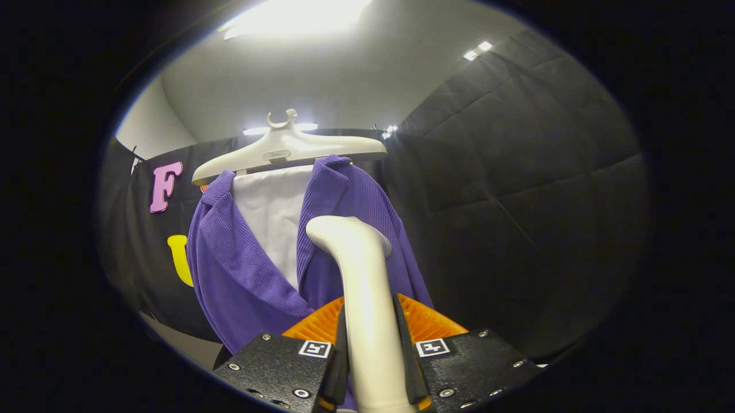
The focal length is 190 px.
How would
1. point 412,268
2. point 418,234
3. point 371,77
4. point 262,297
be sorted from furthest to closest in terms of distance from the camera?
point 371,77 > point 418,234 > point 412,268 > point 262,297

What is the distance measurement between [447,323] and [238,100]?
271.5 centimetres

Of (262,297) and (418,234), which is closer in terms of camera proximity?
(262,297)

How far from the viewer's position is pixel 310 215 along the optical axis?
0.23 meters

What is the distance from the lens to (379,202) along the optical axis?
0.28m

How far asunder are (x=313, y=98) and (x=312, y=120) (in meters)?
0.58

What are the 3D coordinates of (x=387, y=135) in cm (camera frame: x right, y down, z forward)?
(10.8, -62.1, 118.4)

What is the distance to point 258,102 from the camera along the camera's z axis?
166.2 cm

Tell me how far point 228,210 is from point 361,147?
258 millimetres

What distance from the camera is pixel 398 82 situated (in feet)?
6.18

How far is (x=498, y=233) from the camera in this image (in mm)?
489

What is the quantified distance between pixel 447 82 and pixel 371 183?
73.8 cm

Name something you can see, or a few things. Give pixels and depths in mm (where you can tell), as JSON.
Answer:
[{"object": "white steamer", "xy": [362, 287], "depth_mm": 115}, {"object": "pale hanger", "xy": [287, 150]}, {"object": "plain white ceiling", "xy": [321, 74]}, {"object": "bare white wall", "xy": [152, 128]}, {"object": "purple jacket", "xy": [241, 269], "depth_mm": 183}]

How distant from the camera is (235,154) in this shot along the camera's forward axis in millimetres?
262

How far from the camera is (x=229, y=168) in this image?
0.824ft

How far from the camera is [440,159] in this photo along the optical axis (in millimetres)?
719

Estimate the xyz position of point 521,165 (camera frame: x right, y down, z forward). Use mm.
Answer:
(421, -157, 389)

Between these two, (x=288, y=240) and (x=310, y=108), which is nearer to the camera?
(x=288, y=240)
